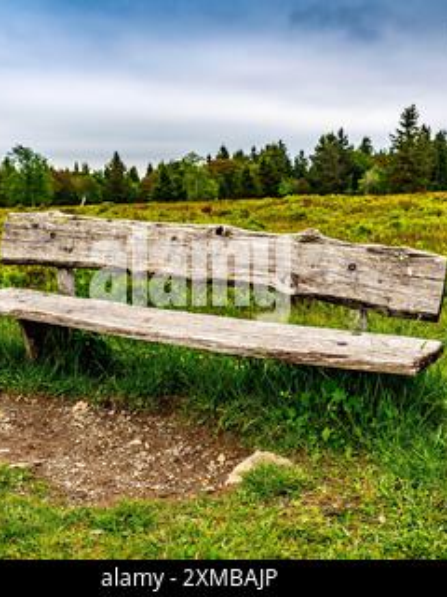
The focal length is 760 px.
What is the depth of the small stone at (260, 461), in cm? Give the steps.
Opposite edges: (224, 483), (292, 461)
Actual size ≈ 39.2 cm
Size in the image = sqrt((292 - 224)^2 + (483 - 461)^2) = 71 px
Distance = focal length * actual size / size in the image = 760 * 39.2 / 71 = 419.6 cm
